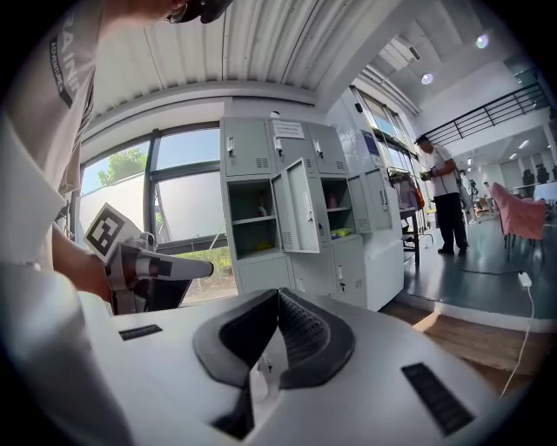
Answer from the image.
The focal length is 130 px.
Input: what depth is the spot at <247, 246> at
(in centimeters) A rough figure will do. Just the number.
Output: 103
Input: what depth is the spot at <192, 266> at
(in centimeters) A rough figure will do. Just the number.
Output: 16
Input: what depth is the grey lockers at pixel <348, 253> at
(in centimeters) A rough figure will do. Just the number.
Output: 83
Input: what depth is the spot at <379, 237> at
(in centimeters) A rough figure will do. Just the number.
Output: 87
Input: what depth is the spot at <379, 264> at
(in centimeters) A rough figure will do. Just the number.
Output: 83
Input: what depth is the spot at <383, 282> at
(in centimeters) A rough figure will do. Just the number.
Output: 84
